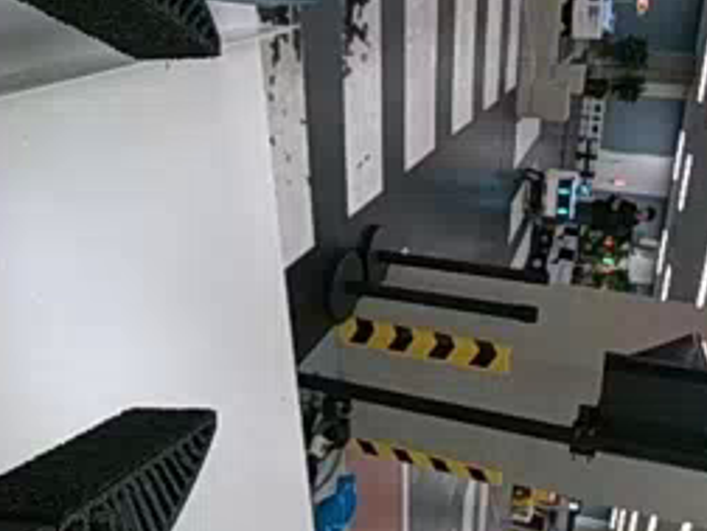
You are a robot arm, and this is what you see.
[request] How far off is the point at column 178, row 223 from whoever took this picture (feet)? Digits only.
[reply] 1.9
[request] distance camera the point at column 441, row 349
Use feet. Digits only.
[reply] 8.8
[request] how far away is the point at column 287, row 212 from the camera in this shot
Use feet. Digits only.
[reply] 7.5
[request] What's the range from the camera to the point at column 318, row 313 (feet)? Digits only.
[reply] 8.8
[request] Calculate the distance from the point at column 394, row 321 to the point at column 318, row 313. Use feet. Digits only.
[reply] 1.3
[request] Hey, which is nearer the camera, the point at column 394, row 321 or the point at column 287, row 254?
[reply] point at column 287, row 254
